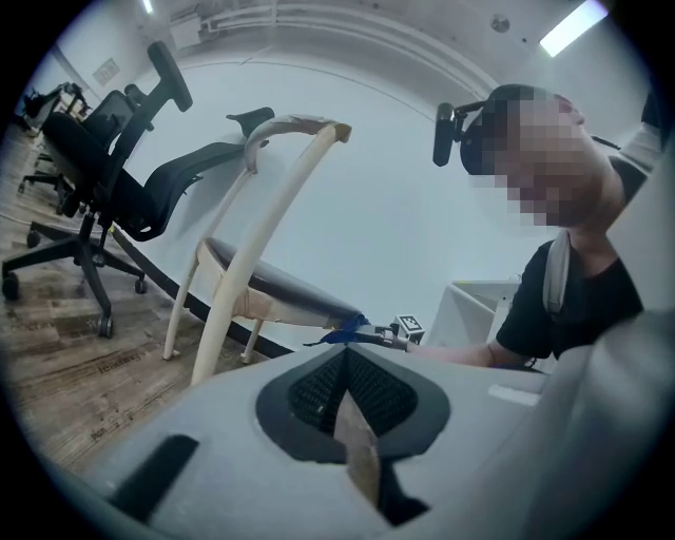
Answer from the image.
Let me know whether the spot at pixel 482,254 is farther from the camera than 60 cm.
yes

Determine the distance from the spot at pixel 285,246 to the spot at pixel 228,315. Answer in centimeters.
62.9

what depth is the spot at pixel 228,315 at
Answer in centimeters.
15.3

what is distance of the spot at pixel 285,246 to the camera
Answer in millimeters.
744

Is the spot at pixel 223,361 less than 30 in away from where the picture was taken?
yes

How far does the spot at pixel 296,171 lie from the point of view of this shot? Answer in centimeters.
17.8

